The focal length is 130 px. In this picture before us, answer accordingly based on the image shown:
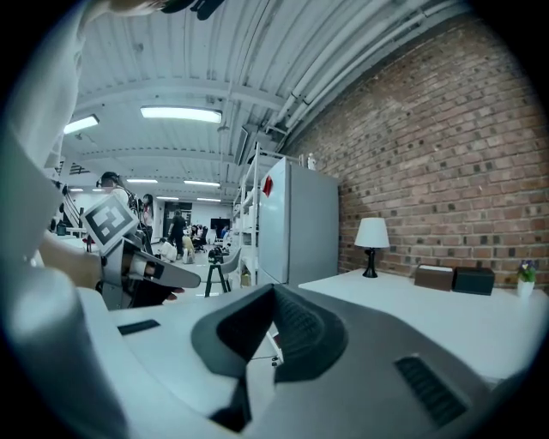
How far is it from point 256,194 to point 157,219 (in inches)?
192.77

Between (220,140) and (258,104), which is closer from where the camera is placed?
(258,104)

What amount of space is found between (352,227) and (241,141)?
234.0cm

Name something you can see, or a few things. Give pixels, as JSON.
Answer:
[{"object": "desktop", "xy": [429, 305]}]

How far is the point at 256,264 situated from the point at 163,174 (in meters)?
4.781

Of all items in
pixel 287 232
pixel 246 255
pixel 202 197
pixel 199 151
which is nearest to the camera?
pixel 287 232

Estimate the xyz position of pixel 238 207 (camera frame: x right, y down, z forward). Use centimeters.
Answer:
(-98.4, -32.7, 328.4)

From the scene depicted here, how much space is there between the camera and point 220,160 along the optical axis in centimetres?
299.9

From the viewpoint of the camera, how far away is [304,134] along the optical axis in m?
1.741

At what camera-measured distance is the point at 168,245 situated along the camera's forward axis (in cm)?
274.0

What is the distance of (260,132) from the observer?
6.296 feet

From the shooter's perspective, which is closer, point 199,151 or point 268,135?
point 268,135

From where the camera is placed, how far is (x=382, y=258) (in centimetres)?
71.8

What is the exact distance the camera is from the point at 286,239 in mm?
799

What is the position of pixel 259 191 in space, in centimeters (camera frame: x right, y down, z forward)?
(-17.1, -29.7, 134.1)

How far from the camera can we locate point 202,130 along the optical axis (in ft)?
6.926

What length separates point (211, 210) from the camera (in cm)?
391.6

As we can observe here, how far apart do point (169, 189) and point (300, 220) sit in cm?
494.5
